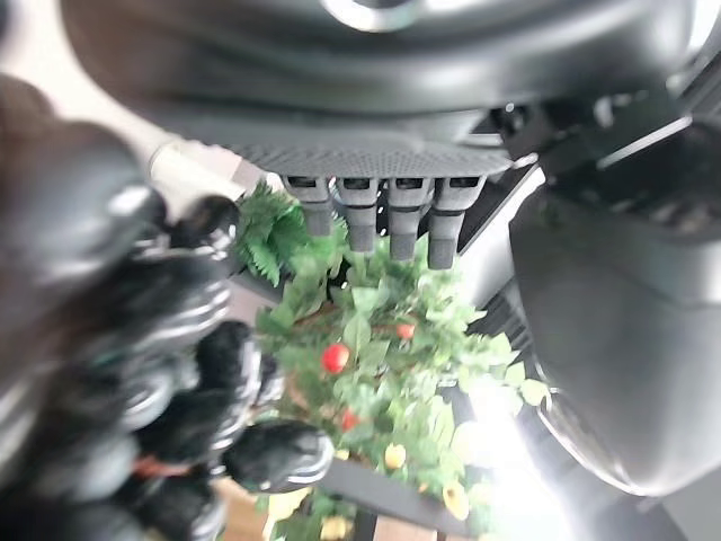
### does the spot at (77, 370) sit closer to the lens than the spot at (685, 348) does
(Y/N)
N

### Work out how far the spot at (52, 212) is from the spot at (692, 477). Use millimetres.
140

### Please report the distance between the lens and the spot at (527, 63). Use millimetres.
47

### Tell me how far into the scene the spot at (106, 477) sits, measured from the camera. Use millimetres.
86

### How far is the spot at (157, 19) from me, looking through this camera? Use millimetres.
43

### What's the depth of the spot at (52, 212) in this frame? Use millimetres.
63

